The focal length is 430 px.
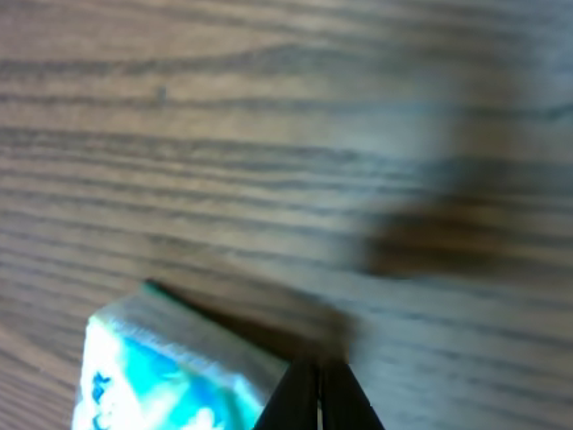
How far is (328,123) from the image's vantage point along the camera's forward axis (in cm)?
10.8

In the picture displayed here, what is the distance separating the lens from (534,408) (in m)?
0.11

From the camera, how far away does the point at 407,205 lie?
0.10 meters

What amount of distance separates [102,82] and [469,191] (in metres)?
0.11

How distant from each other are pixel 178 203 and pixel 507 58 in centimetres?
9.5

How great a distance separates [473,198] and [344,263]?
0.123ft

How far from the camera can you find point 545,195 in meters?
0.09

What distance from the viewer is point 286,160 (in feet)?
0.38

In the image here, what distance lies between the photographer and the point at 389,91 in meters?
0.10

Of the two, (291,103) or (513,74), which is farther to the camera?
(291,103)

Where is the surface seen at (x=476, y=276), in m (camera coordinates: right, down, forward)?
(0.048, 0.015, 0.103)

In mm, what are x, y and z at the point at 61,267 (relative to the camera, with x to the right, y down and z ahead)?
(-78, 18, 156)

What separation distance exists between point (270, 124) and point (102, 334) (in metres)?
0.07

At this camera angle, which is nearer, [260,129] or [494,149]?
[494,149]

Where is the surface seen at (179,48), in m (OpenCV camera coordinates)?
(-0.028, -0.045, 0.118)

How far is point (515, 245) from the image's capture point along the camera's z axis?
0.10 metres

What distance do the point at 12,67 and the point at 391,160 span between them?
0.12 m

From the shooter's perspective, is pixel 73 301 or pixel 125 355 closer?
pixel 125 355

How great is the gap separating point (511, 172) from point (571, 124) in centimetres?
1.6

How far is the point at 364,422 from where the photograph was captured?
0.06 metres

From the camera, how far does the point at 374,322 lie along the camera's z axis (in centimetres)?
11.7

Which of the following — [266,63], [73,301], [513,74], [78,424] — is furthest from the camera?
[73,301]

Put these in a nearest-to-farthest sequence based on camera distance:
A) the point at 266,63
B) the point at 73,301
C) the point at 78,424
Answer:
the point at 266,63 → the point at 78,424 → the point at 73,301
